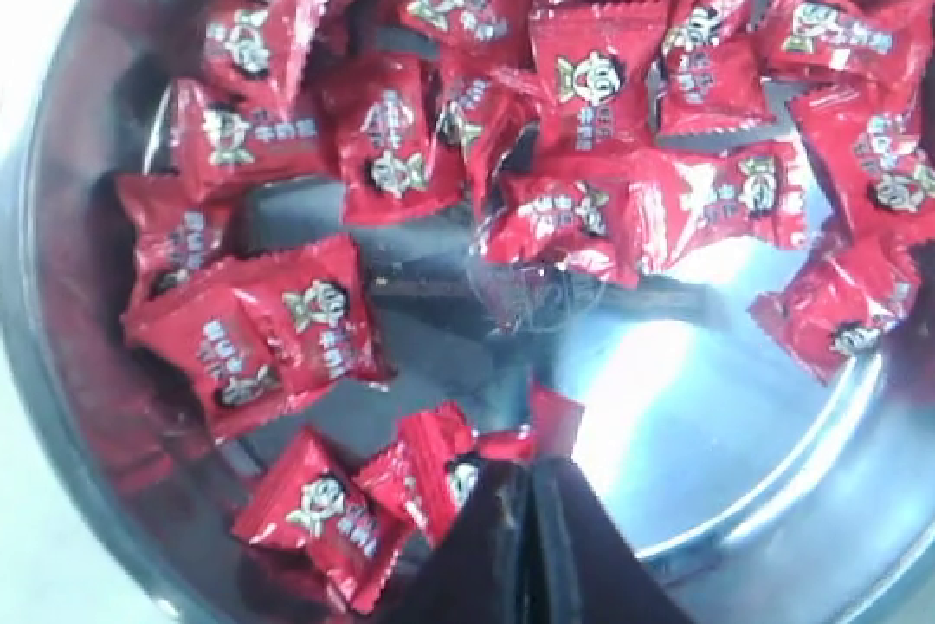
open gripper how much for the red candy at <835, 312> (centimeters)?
2.6 centimeters
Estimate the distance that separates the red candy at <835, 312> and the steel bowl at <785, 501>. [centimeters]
5.6 centimeters
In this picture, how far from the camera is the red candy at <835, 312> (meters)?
0.211 meters
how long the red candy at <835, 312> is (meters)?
0.037 meters
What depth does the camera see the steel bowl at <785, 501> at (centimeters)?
23.1 centimeters
